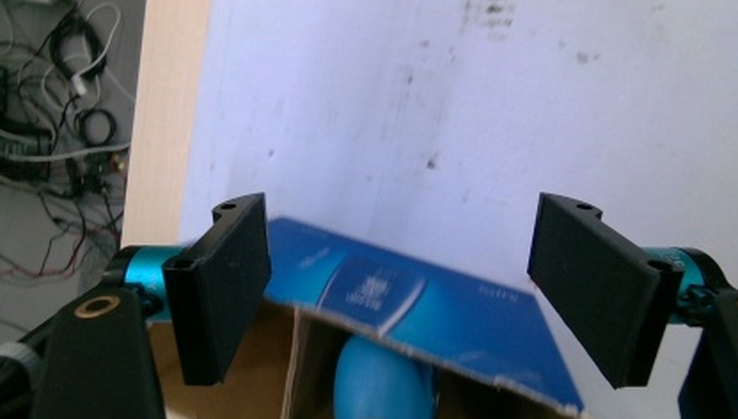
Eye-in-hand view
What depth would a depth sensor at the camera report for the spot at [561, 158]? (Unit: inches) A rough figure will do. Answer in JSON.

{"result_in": 12}

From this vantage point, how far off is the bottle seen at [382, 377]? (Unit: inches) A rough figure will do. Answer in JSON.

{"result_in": 8}

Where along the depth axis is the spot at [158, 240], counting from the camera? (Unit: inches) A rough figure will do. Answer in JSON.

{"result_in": 17}

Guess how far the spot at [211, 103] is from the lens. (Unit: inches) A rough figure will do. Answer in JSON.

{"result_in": 15}

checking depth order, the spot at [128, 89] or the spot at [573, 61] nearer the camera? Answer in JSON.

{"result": "spot at [573, 61]"}

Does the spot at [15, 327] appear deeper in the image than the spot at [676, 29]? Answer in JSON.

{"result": true}

